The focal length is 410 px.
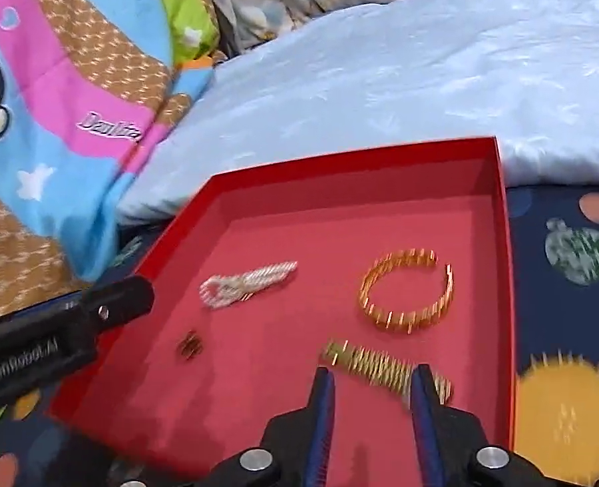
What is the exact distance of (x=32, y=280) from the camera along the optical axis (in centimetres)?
38.4

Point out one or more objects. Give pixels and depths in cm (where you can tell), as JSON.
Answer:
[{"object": "blurred link bracelet", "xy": [383, 365]}, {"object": "tray", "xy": [357, 162], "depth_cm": 30.6}]

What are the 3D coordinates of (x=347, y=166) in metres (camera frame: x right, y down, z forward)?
(0.036, -0.059, 0.311)

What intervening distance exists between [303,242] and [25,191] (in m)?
0.396

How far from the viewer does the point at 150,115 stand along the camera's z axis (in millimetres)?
572

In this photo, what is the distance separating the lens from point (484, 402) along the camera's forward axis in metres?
0.165

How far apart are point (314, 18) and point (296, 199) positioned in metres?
0.878

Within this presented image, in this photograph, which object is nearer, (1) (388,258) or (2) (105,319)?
(2) (105,319)

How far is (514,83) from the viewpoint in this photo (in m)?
0.363

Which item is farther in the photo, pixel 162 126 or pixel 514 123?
pixel 162 126

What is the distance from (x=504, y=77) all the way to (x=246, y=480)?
1.462 feet

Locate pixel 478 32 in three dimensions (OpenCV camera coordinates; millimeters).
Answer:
(272, -351, 564)

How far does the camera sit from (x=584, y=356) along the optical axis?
160mm

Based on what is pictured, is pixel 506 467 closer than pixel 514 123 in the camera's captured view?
Yes

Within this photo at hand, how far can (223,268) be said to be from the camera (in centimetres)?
32.9

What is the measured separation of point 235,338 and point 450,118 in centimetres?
25.2

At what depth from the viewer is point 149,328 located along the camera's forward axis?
0.283 meters

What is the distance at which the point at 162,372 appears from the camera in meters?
0.261
